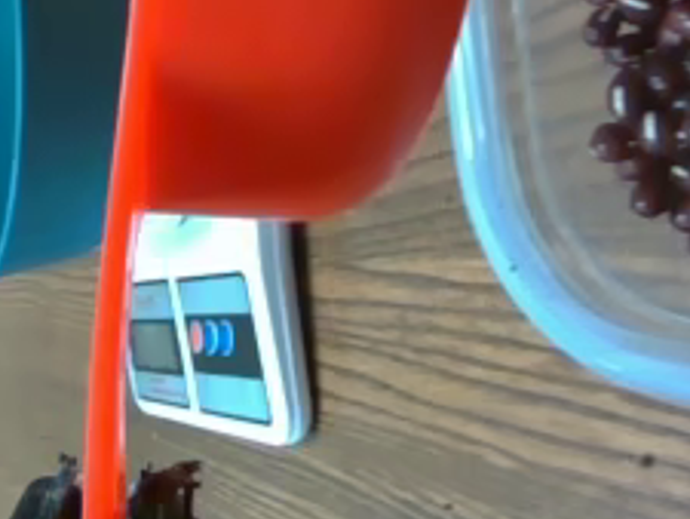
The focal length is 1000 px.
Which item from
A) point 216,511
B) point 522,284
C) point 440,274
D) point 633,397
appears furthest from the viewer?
point 216,511

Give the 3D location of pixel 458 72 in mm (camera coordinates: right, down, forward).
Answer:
(18, -31, 168)

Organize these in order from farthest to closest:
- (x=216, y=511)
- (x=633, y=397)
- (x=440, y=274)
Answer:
(x=216, y=511) > (x=440, y=274) > (x=633, y=397)

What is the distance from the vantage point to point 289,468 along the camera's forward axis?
0.383 m

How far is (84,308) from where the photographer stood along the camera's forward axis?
593 mm

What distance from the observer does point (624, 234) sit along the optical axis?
0.165 m

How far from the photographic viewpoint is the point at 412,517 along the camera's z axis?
0.318m

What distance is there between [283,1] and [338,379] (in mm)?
272

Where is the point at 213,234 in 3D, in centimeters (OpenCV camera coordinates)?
(-5.0, -0.9, 37.5)

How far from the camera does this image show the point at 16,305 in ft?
2.437

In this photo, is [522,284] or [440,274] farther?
[440,274]

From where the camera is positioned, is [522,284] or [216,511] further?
[216,511]

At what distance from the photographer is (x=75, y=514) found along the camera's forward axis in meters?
0.082

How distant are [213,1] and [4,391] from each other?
769 mm

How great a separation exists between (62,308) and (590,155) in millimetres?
516

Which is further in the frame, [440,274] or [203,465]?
[203,465]

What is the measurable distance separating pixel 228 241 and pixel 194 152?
279 mm

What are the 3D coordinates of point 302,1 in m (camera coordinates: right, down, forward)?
(-0.004, -0.022, 0.086)

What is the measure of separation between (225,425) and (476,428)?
134 mm

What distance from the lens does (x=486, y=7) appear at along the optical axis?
0.550ft

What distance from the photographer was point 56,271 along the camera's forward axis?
64.6 centimetres

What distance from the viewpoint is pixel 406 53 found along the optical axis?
3.68 inches
